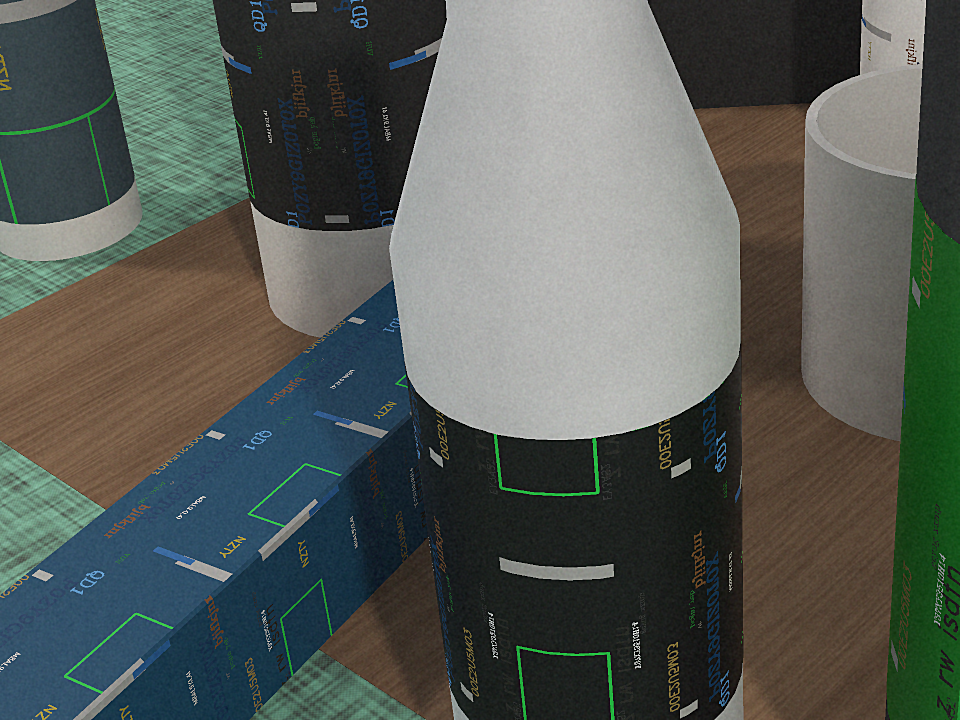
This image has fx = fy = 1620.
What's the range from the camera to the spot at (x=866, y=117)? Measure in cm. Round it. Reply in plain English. Looks like 47 cm.
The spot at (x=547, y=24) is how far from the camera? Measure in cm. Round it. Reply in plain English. That's 24 cm.
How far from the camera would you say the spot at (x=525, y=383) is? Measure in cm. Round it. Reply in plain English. Around 26 cm.
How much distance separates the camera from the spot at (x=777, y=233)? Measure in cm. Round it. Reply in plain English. Somewhere near 56 cm.
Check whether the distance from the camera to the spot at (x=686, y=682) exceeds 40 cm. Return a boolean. False
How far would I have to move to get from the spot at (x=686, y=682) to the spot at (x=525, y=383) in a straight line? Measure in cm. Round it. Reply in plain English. ~8 cm
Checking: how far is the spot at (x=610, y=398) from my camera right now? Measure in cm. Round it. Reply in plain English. It's 26 cm away.
